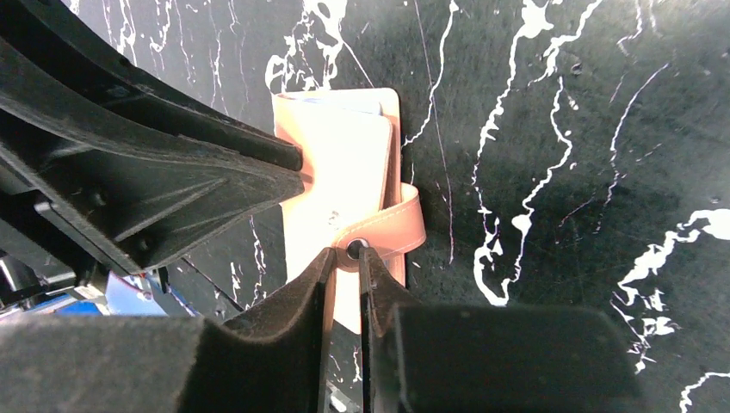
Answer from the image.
[request] what's the real distance the surface at x=291, y=351 to the surface at x=538, y=194
[reply] 4.1 inches.
[request] what depth is the surface at x=510, y=174 at
[reply] 5.4 inches.
[request] What distance separates the surface at x=538, y=194 from the camera?
[reply] 5.3 inches.
[request] Depth reading at the surface at x=427, y=76?
[reply] 5.8 inches.
[request] Give the depth of the surface at x=252, y=32 relative to the camera.
[reply] 8.1 inches.
